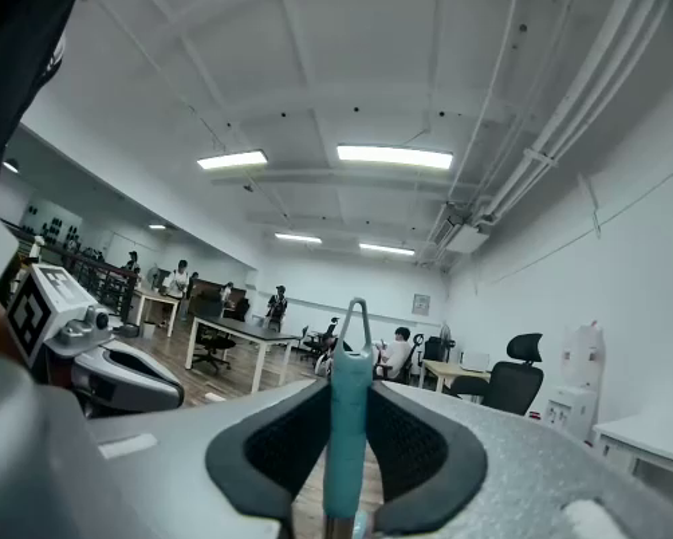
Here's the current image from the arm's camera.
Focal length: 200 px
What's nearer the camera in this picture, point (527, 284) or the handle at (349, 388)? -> The handle at (349, 388).
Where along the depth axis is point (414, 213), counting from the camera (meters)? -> 3.688 m.
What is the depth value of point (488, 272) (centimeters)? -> 285.0 cm.
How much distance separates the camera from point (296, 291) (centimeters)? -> 568.6 cm.
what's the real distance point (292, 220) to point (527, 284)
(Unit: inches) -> 190.9 in.
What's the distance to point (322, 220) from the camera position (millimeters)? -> 4831 mm.
